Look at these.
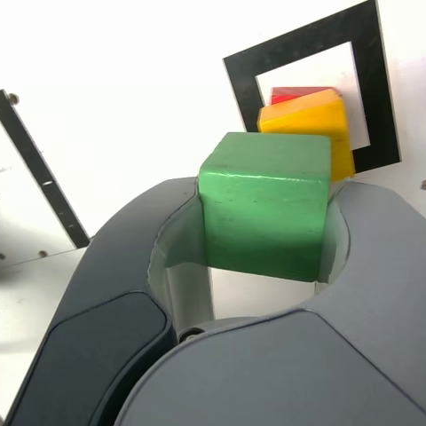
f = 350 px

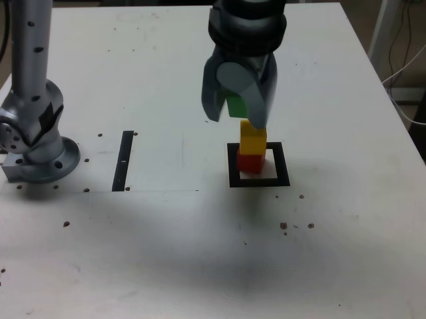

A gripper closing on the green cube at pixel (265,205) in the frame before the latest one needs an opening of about 4 centimeters.
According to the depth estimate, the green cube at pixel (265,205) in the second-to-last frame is 10 centimeters from the camera.
